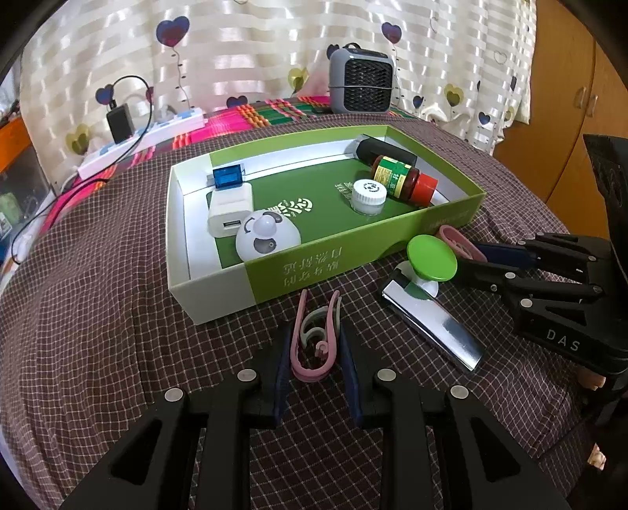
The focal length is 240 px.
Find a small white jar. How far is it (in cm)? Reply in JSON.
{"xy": [368, 195], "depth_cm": 16.8}
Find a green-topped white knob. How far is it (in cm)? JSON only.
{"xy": [429, 260], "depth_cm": 12.3}
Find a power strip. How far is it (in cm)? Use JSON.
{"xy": [160, 133], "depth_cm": 29.6}
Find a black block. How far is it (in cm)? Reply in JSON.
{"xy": [385, 151], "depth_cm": 20.8}
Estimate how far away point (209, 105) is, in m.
0.382
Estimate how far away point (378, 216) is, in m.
0.181
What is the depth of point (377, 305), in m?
0.137
